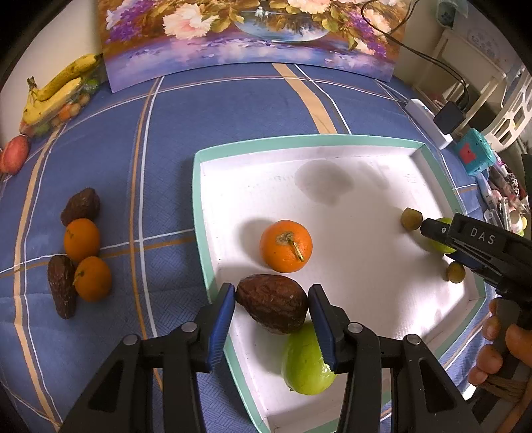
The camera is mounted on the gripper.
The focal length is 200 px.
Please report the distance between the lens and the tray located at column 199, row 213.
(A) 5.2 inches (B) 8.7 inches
A
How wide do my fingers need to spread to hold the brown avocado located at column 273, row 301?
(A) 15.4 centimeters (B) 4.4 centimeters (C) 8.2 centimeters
B
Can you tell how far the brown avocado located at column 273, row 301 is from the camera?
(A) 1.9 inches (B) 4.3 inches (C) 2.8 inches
B
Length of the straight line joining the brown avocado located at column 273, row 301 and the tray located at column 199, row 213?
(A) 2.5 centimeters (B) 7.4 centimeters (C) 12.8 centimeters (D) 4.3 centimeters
B
